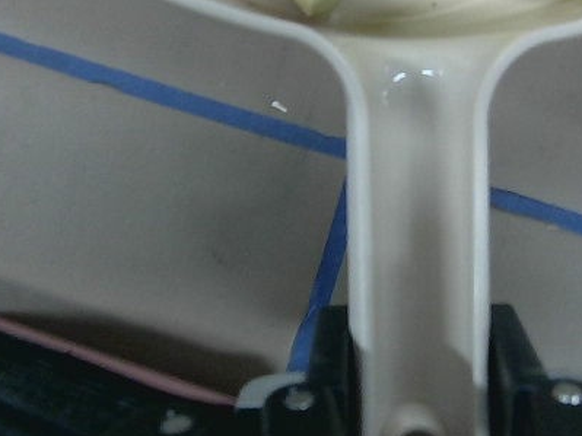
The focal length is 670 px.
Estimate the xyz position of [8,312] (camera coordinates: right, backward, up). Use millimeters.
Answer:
(-134, -338, -45)

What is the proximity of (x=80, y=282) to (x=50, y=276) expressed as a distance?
0.015 m

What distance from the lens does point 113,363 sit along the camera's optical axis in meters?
0.309

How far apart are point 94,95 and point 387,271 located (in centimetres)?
24.2

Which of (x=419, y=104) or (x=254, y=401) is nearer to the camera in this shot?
(x=254, y=401)

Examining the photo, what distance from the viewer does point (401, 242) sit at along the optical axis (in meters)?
0.145

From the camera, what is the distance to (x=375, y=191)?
145 millimetres

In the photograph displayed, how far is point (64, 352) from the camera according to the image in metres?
0.305

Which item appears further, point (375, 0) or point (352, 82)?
point (375, 0)

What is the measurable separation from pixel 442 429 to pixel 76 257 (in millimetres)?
238

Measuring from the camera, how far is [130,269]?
33.4 cm

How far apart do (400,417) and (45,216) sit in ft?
0.808

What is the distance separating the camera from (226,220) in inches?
13.04

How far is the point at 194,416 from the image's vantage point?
108 millimetres

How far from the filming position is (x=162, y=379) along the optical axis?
306mm

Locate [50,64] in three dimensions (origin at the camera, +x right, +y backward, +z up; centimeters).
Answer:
(-11.9, -34.8, 7.6)

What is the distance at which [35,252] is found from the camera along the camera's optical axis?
0.340m

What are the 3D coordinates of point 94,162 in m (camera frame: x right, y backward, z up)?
(-0.096, -0.341, 0.027)

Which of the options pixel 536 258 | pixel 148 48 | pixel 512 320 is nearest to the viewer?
pixel 512 320

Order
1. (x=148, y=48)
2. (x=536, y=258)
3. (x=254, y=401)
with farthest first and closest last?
(x=148, y=48) > (x=536, y=258) > (x=254, y=401)

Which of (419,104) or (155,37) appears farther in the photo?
(155,37)

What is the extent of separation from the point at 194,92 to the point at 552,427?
27.4 centimetres

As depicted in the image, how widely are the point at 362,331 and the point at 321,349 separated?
1.2cm
